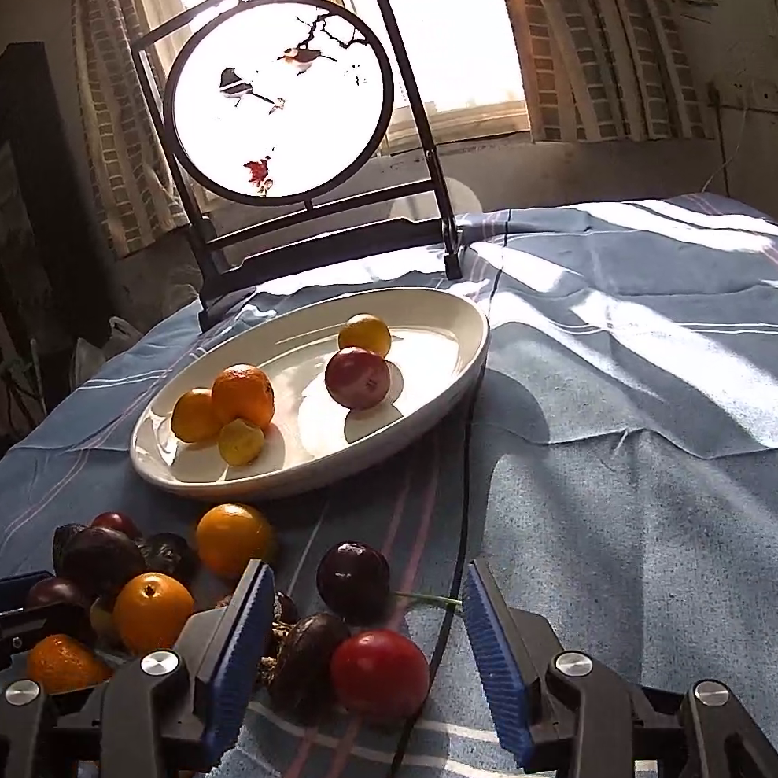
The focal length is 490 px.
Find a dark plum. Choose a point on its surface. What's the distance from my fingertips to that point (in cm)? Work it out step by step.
Where the fingertips would meet: pixel (374, 582), depth ≈ 12.9 cm
Dark plum: pixel (352, 582), depth ≈ 17.4 cm
Forward = object depth - fingertip depth = 17.4 - 12.9 = 4.5 cm
Right of the fingertips ≈ -0.7 cm
Down from the fingertips ≈ 1.3 cm
Total distance = √(forward² + right² + down²) = √(4.5² + (-0.7)² + 1.3²) = 4.7 cm
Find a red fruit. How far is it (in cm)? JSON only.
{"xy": [378, 672], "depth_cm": 13.1}
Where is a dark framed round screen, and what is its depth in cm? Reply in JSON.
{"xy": [280, 94], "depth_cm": 48.3}
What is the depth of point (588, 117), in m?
0.773
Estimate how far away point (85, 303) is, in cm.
149.1
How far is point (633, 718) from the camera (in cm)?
6.5
